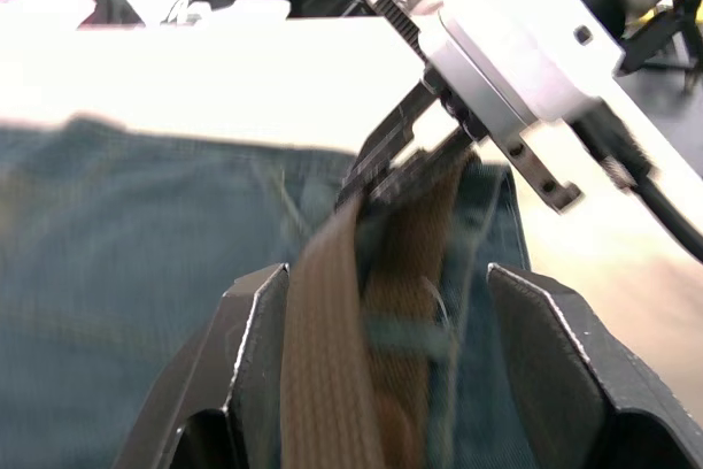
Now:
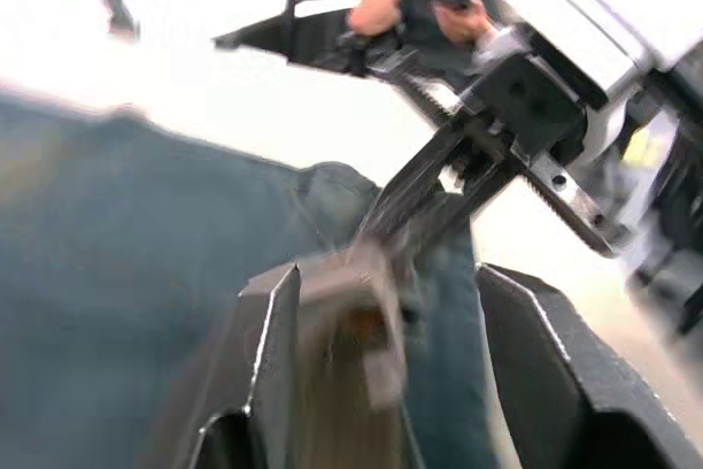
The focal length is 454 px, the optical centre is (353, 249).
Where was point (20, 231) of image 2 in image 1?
out of view
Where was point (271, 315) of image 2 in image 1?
on the gripper
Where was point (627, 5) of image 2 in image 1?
out of view
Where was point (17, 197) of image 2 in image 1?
out of view
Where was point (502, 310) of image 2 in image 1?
on the gripper
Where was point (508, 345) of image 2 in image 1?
on the gripper
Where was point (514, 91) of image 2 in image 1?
moved
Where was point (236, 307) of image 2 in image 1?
on the gripper
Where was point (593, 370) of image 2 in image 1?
on the gripper
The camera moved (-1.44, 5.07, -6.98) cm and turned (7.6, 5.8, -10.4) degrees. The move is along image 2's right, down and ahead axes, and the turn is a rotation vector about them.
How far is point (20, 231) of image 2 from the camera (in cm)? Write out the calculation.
In image 1: out of view, so can't triangulate
Depth by eye: about 23.6 cm
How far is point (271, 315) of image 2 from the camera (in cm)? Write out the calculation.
In image 1: it moves with the camera, so can't triangulate
Depth by eye: about 7.2 cm
